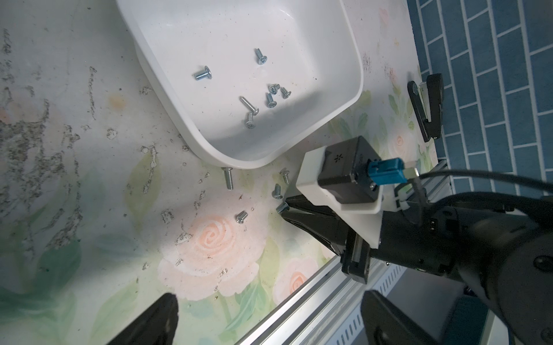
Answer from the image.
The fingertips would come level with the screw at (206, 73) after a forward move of 6.5 in.
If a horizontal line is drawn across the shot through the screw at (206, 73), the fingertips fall below it.
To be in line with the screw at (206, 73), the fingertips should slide 2.6 in left.
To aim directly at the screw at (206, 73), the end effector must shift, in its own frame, up.
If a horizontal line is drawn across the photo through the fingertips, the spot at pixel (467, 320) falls below it.
